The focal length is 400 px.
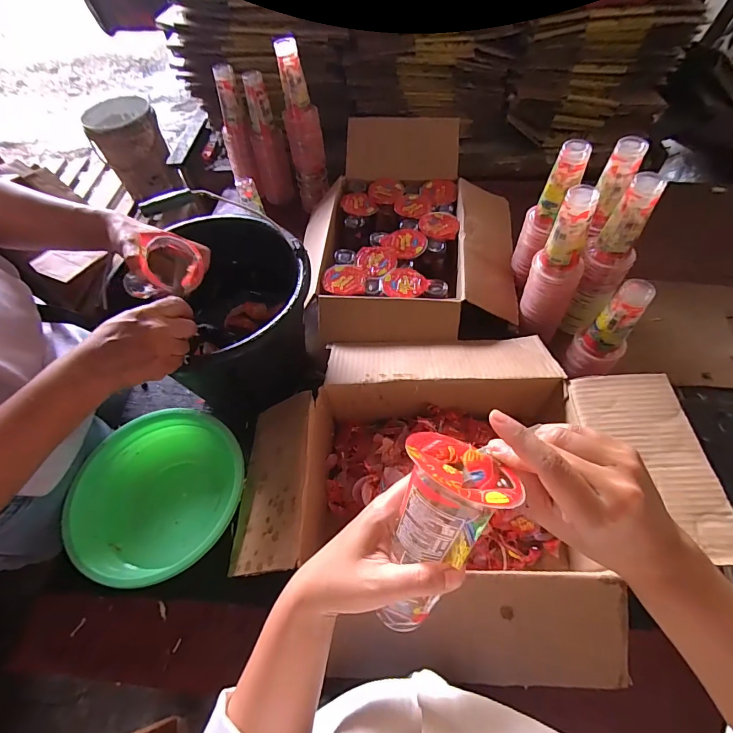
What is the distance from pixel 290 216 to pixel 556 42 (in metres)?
0.705

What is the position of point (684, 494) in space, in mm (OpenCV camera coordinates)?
(346, 139, 430)

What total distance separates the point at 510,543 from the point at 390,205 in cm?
63.1

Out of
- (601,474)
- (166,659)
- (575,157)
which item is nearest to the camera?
(601,474)

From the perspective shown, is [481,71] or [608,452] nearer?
[608,452]

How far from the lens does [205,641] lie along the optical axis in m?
0.505

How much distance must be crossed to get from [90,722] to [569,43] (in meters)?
1.933

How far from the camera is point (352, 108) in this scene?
965 mm

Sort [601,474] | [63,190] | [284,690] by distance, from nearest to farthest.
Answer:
[601,474]
[284,690]
[63,190]

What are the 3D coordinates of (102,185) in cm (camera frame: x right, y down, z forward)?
(-137.2, -94.2, 205.5)

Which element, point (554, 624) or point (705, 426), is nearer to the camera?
point (554, 624)

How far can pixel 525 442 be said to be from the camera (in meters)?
0.216

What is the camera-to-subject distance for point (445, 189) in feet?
2.606

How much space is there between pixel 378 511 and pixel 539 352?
1.399 ft

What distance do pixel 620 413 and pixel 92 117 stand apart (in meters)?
2.476

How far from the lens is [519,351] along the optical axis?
59.8 centimetres

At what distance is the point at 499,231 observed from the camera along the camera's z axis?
75.7 cm

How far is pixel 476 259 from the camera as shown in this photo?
0.688 metres

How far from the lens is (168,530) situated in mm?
561

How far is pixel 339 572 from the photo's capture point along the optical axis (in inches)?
9.77

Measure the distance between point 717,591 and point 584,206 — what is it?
0.452 meters

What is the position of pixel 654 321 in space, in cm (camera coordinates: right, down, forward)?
(51.9, -8.2, 71.2)

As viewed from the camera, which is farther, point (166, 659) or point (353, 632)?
point (166, 659)
